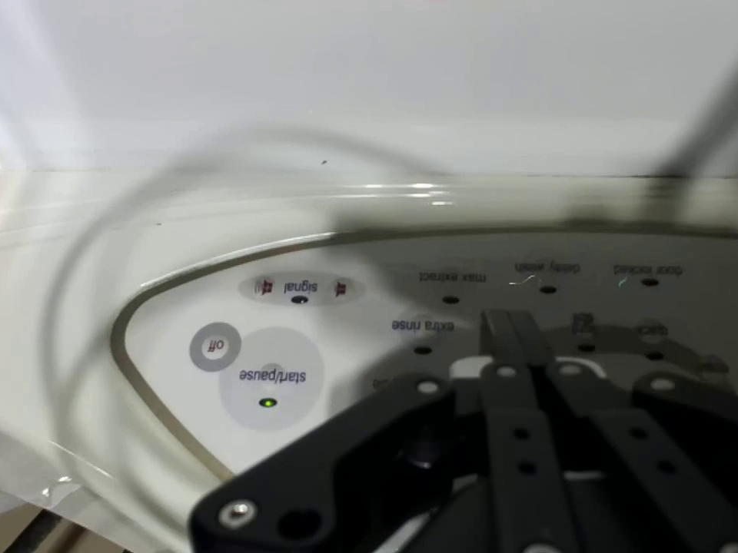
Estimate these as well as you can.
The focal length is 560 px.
quick q: the surface at <484, 332> farther from cam than the surface at <603, 26>? Reply YES or NO. -> NO
What is the distance between the camera and the surface at <595, 250>? Give it in cm. -> about 20.9 cm
Guess how far the surface at <302, 328> is from the lens. Give it in cm. -> about 20.5 cm
Compute the depth of the surface at <140, 83> in camera coordinates. Give it in cm. -> about 22.4 cm
Distance of the surface at <510, 455> from the lens? Give it in cm. -> about 9.1 cm
At what distance from the camera does the surface at <73, 111> appear? Give it in cm. -> about 23.5 cm
What's the as-the-crow-flies distance from the surface at <510, 455> to the surface at <140, 83>? Give it in cm. -> about 20.2 cm
Tell me how far it is between the surface at <603, 26> and the surface at <73, 111>. Give it in cm. -> about 20.4 cm
